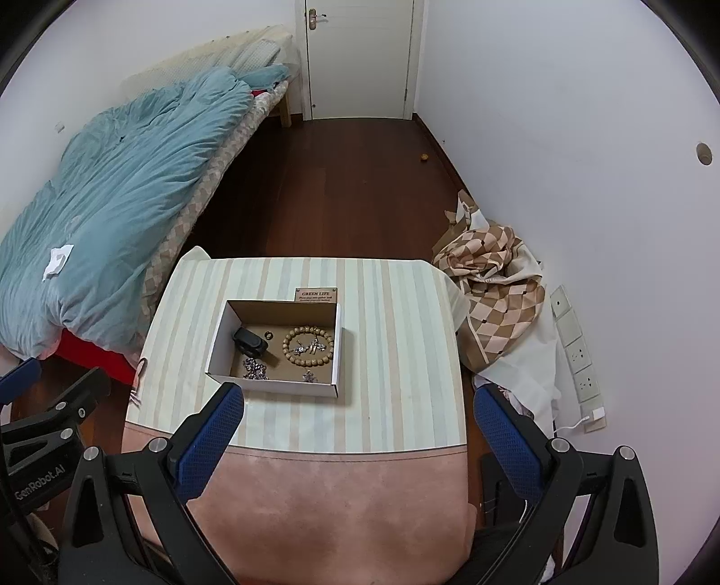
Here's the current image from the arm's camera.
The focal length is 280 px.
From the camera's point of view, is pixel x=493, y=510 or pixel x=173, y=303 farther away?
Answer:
pixel x=493, y=510
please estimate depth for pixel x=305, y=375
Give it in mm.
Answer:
403
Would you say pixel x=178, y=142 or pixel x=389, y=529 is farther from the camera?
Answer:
pixel x=178, y=142
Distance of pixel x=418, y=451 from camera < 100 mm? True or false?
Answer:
False.
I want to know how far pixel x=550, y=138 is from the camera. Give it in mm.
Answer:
596
